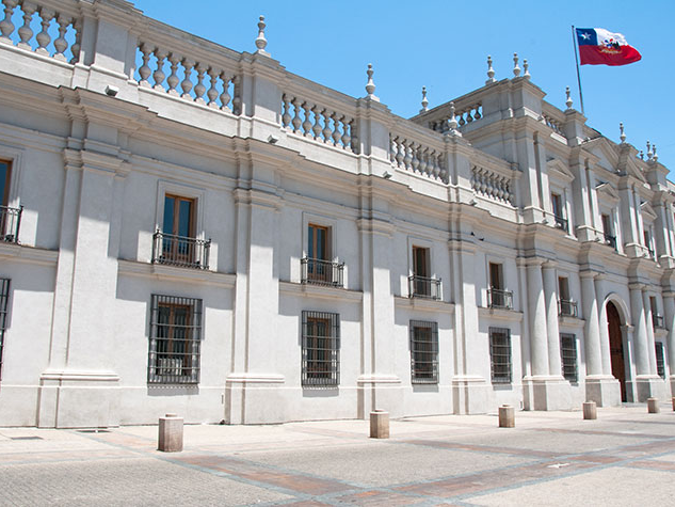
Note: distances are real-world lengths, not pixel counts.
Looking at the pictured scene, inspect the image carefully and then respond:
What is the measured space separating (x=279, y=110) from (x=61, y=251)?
791 centimetres

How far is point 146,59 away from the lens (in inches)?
642

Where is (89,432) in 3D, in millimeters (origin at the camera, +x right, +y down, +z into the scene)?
(-5297, 3818, 12857)

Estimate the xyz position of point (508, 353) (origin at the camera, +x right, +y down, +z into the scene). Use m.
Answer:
(7.00, 4.12, 25.10)

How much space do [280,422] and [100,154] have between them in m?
8.43

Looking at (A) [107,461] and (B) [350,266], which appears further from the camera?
(B) [350,266]

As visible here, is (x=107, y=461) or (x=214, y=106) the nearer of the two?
(x=107, y=461)

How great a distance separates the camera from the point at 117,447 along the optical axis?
1088 cm

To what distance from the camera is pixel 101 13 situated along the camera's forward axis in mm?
15220

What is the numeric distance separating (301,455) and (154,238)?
740 centimetres

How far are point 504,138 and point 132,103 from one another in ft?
59.2

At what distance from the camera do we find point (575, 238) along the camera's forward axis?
97.9 feet

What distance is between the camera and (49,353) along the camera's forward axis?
44.6 feet

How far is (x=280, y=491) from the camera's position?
7.59 meters

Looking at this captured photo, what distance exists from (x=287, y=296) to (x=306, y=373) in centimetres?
235

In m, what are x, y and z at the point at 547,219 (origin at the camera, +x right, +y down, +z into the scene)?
(9.51, -1.55, 27.73)

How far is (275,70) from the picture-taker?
1836cm

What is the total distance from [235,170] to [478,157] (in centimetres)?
1194

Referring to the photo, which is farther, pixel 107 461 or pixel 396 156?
pixel 396 156

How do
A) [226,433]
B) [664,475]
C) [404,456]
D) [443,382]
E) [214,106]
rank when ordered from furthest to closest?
[443,382]
[214,106]
[226,433]
[404,456]
[664,475]

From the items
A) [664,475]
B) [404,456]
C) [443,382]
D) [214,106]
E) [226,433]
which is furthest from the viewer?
[443,382]

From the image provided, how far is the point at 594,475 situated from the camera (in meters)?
9.29

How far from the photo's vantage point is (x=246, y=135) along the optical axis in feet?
58.2
